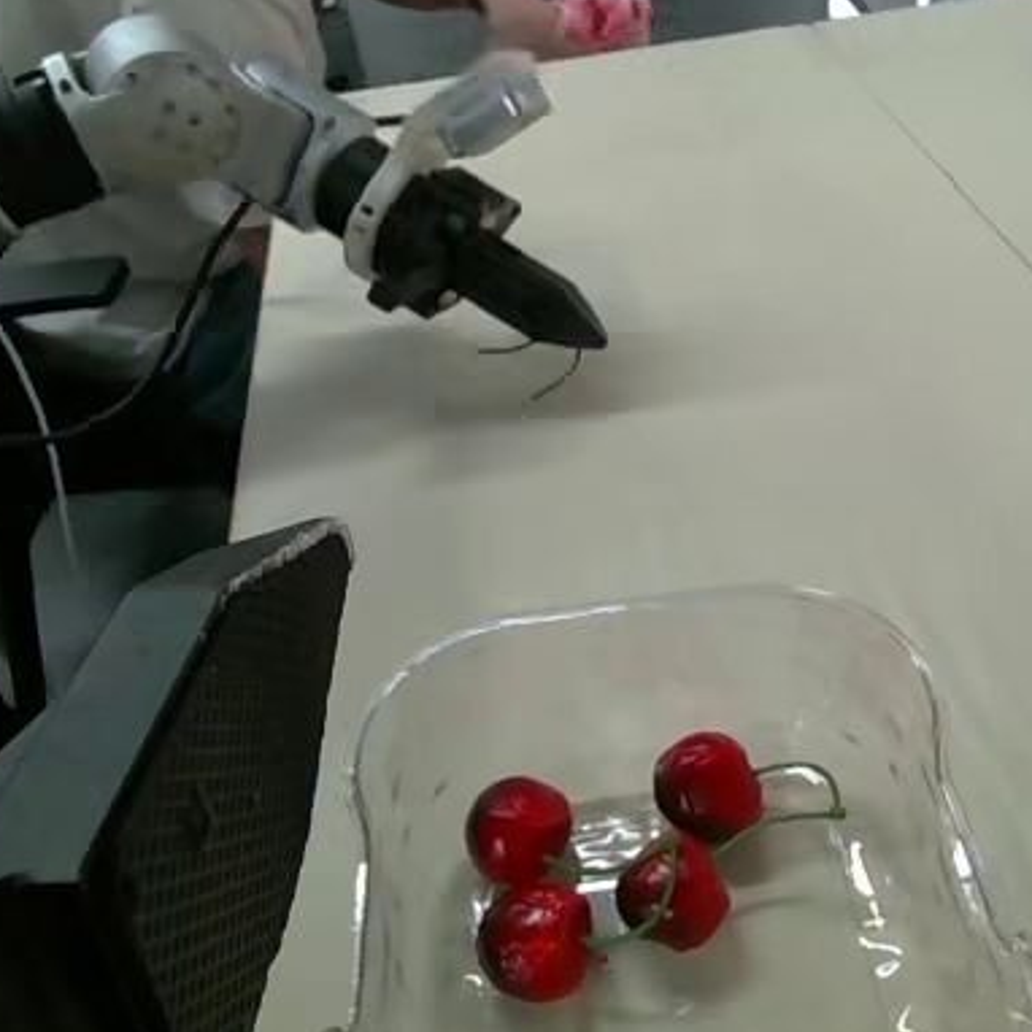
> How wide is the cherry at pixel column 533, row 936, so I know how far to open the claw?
About 3.0 cm.
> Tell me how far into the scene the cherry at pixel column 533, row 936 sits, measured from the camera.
About 27.7 cm.
